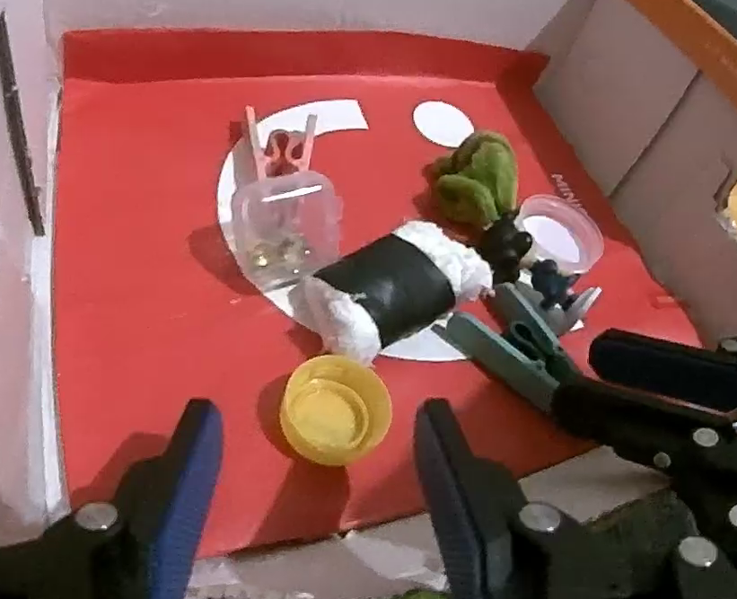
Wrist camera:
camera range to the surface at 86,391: 14.2 cm
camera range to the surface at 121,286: 16.5 cm
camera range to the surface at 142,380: 15.0 cm
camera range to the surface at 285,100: 23.8 cm
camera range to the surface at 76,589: 5.9 cm
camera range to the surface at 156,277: 17.1 cm
